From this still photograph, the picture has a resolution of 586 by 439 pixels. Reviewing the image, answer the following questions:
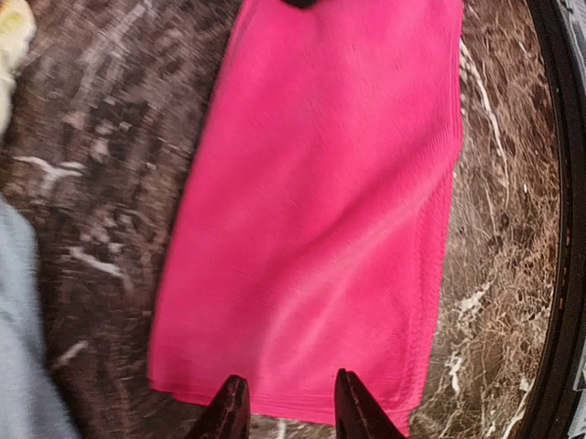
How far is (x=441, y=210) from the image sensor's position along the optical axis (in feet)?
0.56

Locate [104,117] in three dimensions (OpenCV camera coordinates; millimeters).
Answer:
(-118, -68, 175)

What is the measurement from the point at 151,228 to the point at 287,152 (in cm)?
8.8

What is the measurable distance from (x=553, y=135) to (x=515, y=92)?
0.05 m

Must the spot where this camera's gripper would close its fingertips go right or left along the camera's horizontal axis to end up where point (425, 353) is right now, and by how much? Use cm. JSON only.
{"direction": "right", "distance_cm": 8.1}

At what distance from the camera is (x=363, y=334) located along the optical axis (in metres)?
0.16

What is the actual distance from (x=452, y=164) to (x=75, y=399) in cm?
29.2

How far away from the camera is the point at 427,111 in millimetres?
168

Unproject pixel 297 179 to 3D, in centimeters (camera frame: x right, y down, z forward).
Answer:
(0.6, -2.1, 16.1)

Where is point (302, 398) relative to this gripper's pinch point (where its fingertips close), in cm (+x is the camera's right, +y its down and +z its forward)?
(0.7, 4.3, 6.0)

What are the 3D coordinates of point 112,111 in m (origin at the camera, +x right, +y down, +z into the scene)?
(-0.113, -0.072, 0.176)

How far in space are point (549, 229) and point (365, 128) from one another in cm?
16.1

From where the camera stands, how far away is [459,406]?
0.16m

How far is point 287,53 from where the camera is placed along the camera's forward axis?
6.65 inches

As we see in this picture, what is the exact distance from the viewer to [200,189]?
16.6 centimetres

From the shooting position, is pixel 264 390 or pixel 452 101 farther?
pixel 452 101

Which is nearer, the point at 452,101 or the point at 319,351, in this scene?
the point at 319,351

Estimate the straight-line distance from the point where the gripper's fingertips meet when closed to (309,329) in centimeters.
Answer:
6.2

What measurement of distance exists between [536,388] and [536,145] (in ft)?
0.61

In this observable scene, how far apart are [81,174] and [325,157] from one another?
15.3 cm

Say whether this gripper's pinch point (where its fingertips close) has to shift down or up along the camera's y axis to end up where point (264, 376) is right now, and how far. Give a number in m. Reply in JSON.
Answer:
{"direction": "down", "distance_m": 0.028}

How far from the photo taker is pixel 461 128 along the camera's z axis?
17.7 centimetres

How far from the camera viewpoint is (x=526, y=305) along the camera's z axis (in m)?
0.17

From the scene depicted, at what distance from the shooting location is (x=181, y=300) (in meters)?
0.16

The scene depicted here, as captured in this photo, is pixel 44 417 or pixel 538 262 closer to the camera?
pixel 44 417
